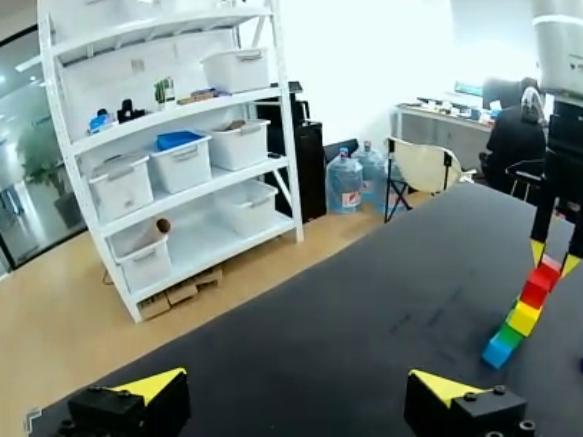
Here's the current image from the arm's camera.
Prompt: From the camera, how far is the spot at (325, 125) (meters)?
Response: 2.332 m, roughly.

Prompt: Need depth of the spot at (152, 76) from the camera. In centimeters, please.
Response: Roughly 148.0 cm.

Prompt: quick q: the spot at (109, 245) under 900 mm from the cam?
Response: nope

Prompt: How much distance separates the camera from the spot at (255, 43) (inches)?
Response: Depth: 58.6 in.

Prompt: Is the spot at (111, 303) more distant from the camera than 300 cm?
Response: nope

